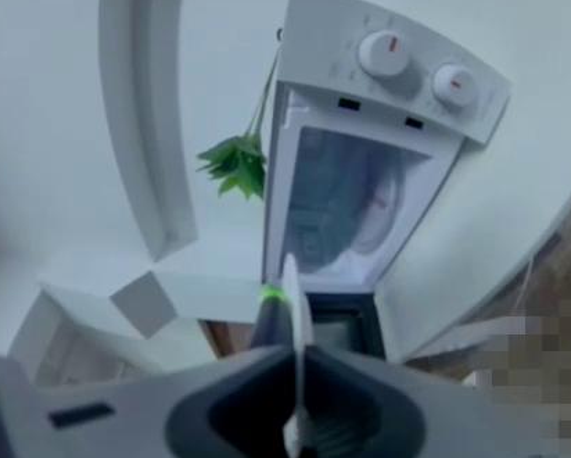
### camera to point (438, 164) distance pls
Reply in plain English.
The camera is separated from point (438, 164) by 8.9in.

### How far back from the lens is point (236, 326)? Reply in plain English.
Point (236, 326) lies at roughly 58.5in from the camera.

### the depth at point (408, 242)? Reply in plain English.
Point (408, 242) sits 12.5in from the camera.

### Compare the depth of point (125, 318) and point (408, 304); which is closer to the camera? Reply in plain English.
Looking at point (125, 318) and point (408, 304), the camera sits closer to point (408, 304).

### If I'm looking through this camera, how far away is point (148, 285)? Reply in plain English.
By my estimate, point (148, 285) is 30.7in from the camera.

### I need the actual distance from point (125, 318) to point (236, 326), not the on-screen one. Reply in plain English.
Point (236, 326) lies at a distance from point (125, 318) of about 35.4in.

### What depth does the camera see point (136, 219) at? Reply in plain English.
The range from the camera to point (136, 219) is 25.5in.

